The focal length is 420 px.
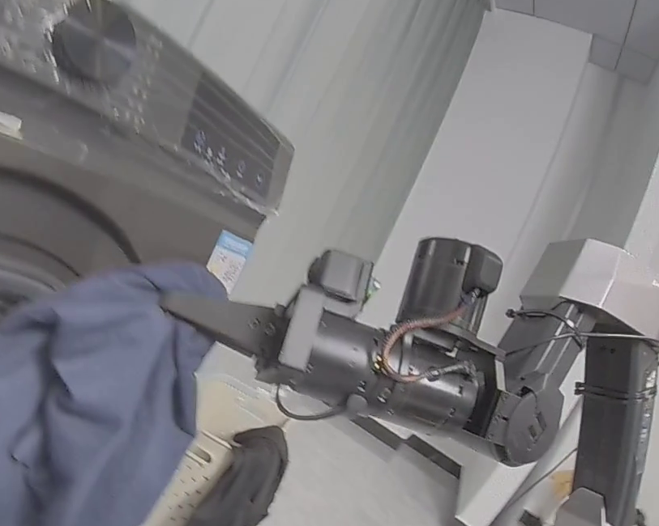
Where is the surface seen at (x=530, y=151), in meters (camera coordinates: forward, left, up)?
(2.617, -1.242, 0.702)

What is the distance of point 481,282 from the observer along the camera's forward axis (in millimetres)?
274

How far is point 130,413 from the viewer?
0.695 ft

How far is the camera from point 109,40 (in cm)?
24.8

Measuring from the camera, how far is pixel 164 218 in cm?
36.8

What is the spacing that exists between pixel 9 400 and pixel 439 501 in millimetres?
2380

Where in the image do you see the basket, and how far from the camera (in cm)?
(206, 482), 71.8 cm

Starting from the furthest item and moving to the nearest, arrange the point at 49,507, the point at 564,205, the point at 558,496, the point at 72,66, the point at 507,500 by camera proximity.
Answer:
the point at 564,205 → the point at 558,496 → the point at 507,500 → the point at 72,66 → the point at 49,507

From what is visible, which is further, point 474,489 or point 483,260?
point 474,489

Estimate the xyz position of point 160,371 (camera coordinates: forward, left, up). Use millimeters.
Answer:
(233, 101, -64)

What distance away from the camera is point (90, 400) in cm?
19.1

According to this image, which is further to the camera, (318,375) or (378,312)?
(378,312)

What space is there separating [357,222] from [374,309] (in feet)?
2.284

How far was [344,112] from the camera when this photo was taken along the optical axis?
1648mm

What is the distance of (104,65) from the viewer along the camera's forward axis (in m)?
0.247

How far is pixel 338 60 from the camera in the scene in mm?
1480

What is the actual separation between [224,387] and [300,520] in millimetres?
552

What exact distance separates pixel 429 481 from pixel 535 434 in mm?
2380
